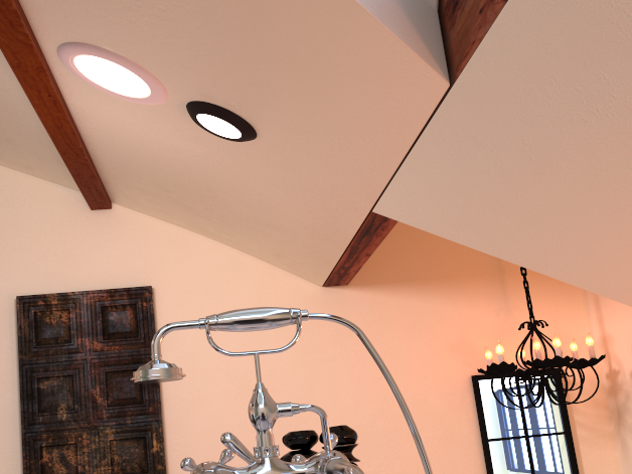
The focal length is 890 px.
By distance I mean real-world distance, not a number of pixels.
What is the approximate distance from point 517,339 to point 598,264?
2.53m

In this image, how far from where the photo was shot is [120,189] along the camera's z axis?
13.6 ft

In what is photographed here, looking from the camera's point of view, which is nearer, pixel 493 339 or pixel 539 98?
pixel 539 98

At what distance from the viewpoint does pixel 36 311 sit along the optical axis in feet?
13.9

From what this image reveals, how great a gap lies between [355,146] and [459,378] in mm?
2200

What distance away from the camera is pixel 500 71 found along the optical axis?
1777 millimetres

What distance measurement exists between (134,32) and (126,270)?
2.16 m

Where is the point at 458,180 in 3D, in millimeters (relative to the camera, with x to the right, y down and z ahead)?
(364, -144, 2293)

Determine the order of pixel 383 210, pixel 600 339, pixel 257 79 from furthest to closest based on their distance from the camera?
pixel 600 339 → pixel 383 210 → pixel 257 79

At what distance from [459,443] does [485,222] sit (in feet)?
7.42

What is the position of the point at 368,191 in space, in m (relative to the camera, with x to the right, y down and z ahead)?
(0.17, -0.14, 2.84)

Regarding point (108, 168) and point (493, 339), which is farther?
point (493, 339)

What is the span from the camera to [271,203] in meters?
3.44

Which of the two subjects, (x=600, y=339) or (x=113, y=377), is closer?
(x=113, y=377)

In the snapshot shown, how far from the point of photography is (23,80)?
2.87m

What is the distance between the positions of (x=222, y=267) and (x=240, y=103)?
1.94 meters

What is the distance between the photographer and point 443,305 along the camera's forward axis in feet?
14.8

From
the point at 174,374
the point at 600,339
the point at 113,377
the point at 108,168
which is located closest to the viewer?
the point at 174,374

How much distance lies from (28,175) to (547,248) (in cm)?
307

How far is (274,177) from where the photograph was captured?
10.2 ft

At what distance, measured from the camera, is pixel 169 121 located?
298 cm

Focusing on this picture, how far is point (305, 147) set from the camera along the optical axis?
271cm

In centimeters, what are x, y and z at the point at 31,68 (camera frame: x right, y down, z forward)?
(-89, -53, 279)
